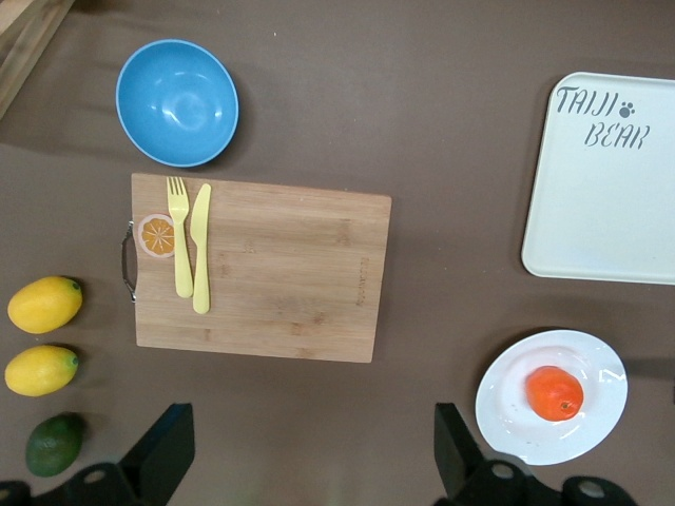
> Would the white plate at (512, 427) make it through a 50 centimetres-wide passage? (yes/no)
yes
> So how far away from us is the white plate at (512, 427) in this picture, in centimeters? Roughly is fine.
62 centimetres
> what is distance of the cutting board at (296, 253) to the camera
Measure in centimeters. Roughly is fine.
54 centimetres
